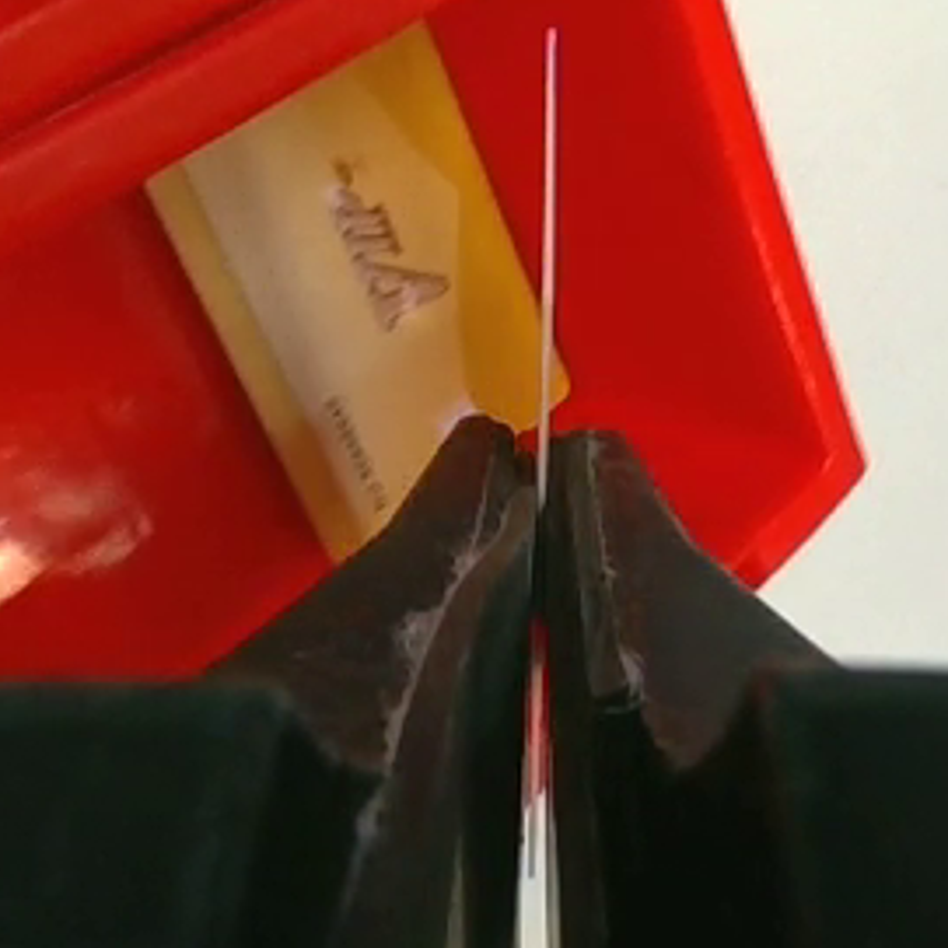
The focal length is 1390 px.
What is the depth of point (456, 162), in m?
0.25
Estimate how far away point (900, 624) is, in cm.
38.5
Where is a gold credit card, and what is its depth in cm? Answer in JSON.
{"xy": [341, 236], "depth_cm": 23.9}
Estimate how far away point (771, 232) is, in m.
0.21
